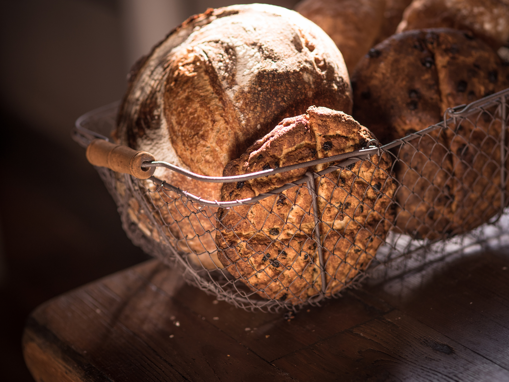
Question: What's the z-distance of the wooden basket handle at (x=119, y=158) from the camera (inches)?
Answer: 31.6 inches

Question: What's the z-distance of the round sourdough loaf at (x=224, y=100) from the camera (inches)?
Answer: 32.0 inches

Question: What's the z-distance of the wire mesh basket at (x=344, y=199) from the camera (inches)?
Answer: 31.3 inches

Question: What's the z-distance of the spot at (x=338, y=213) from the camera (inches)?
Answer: 31.4 inches

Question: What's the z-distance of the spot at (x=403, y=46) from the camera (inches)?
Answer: 35.1 inches

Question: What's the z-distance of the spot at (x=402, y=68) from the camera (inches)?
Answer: 34.6 inches

